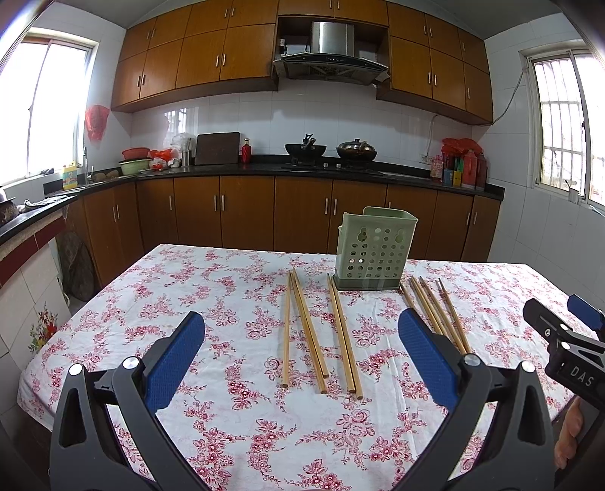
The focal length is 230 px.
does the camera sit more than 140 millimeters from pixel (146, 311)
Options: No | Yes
Yes

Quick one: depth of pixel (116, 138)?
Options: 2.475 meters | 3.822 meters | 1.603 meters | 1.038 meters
1.603 meters

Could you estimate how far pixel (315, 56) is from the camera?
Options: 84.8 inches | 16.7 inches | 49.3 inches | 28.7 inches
49.3 inches

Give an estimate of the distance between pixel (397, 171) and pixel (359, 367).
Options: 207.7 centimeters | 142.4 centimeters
207.7 centimeters

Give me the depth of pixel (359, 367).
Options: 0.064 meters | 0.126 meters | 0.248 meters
0.248 meters

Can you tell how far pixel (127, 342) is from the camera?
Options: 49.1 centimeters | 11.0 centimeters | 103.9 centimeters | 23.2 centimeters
23.2 centimeters

